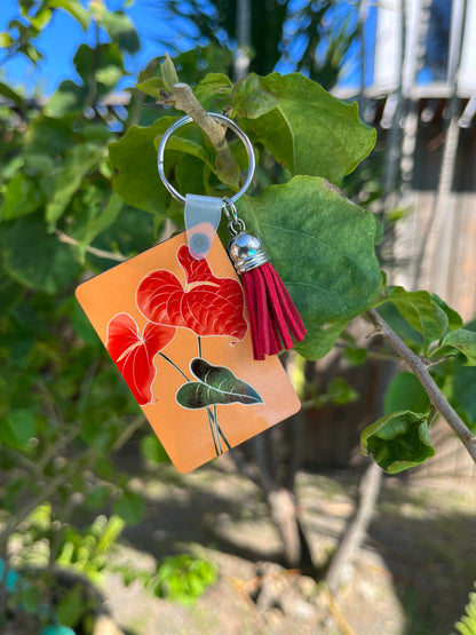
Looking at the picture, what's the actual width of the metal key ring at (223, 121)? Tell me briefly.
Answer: In reality, the metal key ring at (223, 121) is 3.0 cm wide.
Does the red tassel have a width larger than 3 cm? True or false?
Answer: False.
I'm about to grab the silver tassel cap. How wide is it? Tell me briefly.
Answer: Side to side, the width of the silver tassel cap is about 1.0 cm.
